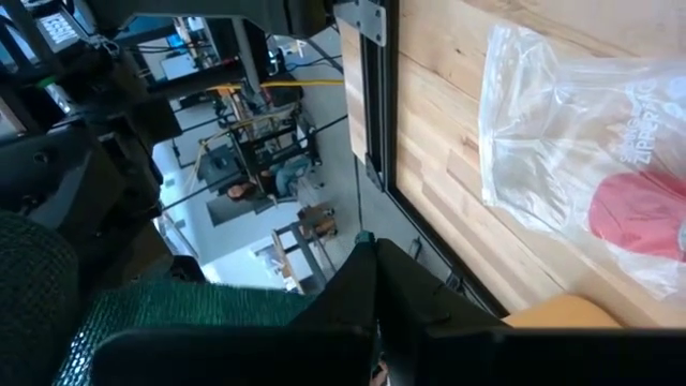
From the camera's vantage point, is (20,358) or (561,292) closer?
(20,358)

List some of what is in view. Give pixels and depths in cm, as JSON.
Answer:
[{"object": "plastic bag", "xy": [567, 150], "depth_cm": 29.7}]

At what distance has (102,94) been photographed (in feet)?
0.824

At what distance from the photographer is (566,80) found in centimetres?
27.4

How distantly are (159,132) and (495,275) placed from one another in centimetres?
43.9

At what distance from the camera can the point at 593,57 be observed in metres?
0.249

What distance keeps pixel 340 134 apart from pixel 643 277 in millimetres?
3181

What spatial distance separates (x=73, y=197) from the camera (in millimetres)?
125

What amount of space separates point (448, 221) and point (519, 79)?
269 mm

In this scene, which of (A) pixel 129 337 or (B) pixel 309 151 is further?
(B) pixel 309 151

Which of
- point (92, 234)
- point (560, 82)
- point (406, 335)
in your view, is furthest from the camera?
point (560, 82)

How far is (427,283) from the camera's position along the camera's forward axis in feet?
0.239

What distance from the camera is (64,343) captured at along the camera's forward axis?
0.106 meters

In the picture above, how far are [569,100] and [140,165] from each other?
31.3 cm

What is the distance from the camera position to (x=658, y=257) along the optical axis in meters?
0.232

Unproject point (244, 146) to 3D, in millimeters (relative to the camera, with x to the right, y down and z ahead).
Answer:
(-1146, -569, 3948)

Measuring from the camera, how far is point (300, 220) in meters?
4.723

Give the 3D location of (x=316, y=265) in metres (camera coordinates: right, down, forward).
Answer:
(-0.352, 0.840, 4.236)
